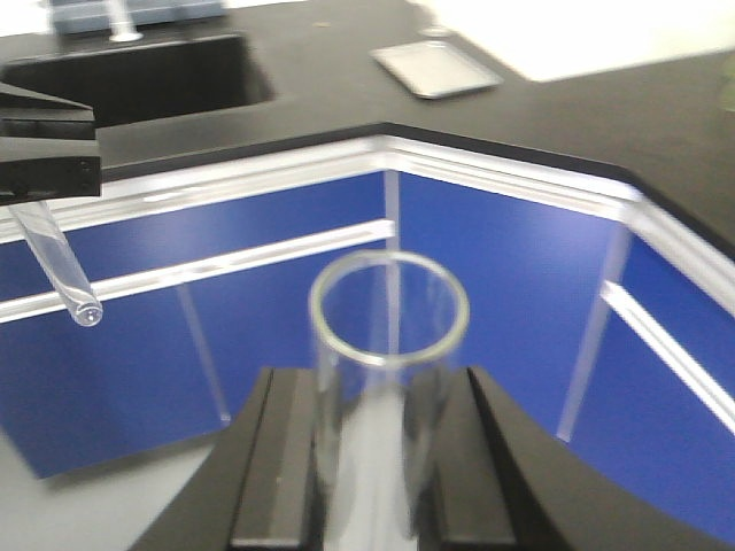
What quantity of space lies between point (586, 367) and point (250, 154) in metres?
0.70

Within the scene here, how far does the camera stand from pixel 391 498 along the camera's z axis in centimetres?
9.9

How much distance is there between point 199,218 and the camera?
3.007ft

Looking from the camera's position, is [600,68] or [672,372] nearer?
[672,372]

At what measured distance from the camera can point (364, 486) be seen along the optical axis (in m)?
0.10

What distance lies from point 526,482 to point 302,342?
1.11 metres

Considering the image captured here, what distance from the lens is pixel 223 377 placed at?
3.786 feet

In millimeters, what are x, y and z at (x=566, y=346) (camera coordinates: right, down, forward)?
(357, 164, 1027)

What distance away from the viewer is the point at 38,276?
0.88m

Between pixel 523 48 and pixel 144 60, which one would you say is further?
pixel 144 60

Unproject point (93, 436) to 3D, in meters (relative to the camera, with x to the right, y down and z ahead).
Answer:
(-0.547, 0.364, 1.144)

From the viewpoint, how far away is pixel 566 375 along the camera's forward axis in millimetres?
1074

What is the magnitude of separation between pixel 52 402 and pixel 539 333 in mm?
902

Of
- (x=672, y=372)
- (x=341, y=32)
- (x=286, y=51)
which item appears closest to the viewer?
(x=672, y=372)

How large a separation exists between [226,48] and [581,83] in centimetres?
72.6

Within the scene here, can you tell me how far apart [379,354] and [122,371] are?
1084 millimetres

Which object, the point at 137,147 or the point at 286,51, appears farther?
the point at 286,51

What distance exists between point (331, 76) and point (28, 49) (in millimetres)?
646

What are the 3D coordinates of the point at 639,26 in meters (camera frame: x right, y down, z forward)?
(0.455, -0.383, 0.967)

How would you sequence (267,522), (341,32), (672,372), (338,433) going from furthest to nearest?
(341,32) → (672,372) → (338,433) → (267,522)

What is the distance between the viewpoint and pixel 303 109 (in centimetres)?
95.7

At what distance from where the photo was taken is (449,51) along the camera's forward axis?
44.38 inches

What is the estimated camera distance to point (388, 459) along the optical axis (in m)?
0.10
